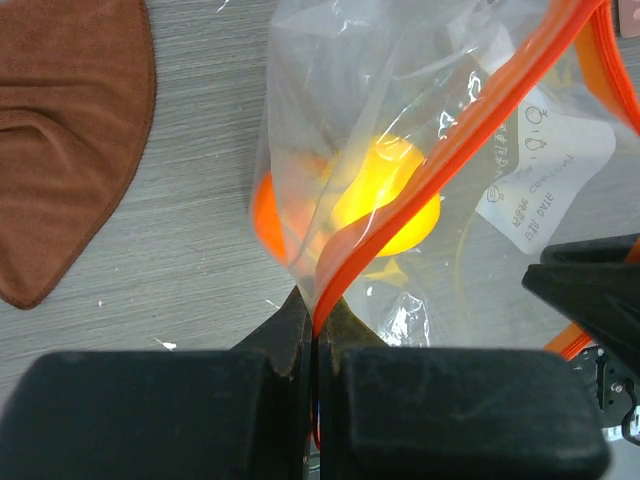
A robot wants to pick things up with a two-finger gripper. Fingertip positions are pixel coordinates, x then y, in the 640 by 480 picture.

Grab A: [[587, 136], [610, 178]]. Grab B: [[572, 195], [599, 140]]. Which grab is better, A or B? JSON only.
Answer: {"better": "A", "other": "slips"}

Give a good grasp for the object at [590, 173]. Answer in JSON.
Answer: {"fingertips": [[570, 147], [599, 187]]}

